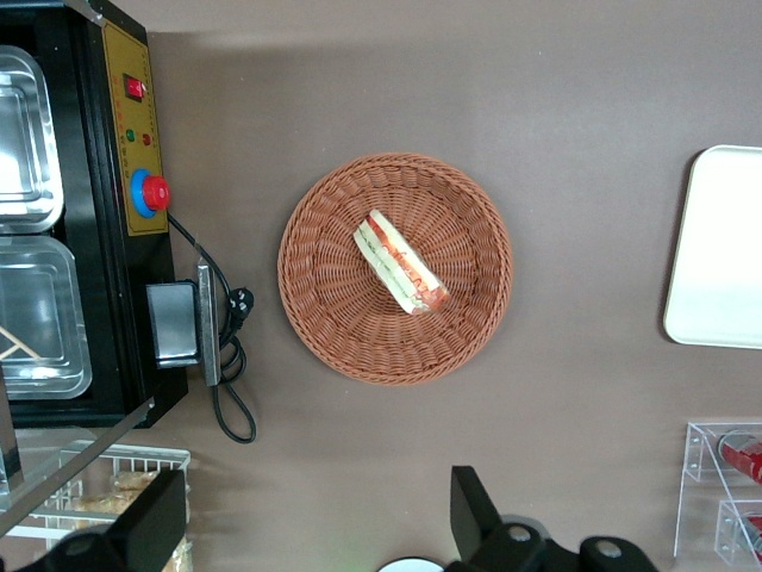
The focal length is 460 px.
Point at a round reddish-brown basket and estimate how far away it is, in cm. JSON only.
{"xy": [322, 310], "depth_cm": 62.1}
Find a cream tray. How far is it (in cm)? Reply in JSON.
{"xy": [722, 249], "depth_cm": 61.4}
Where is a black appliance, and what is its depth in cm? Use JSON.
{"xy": [72, 216], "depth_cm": 49.3}
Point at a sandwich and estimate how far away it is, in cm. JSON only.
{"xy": [399, 261], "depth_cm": 57.0}
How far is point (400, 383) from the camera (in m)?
0.599
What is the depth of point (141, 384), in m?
0.541
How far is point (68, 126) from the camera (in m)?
0.476
